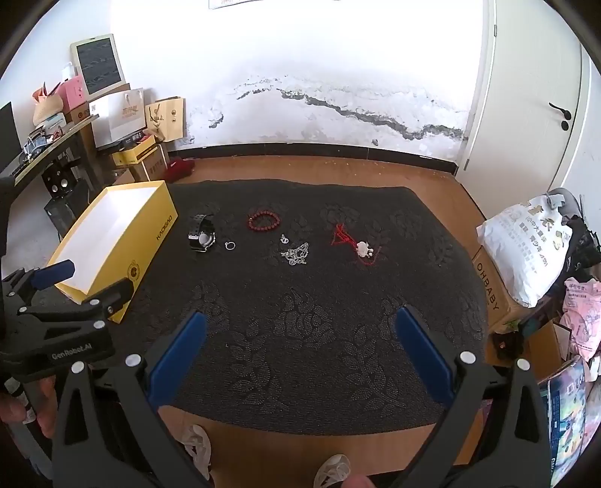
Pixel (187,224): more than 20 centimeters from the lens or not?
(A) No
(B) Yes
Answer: (B)
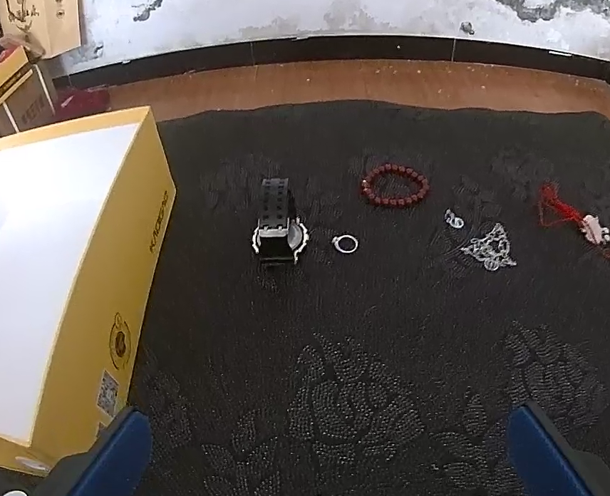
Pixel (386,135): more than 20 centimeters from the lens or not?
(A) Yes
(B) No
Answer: (A)
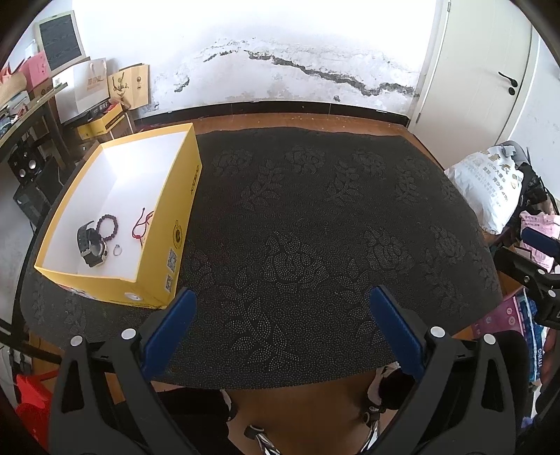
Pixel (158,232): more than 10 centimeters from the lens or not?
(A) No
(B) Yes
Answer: (B)
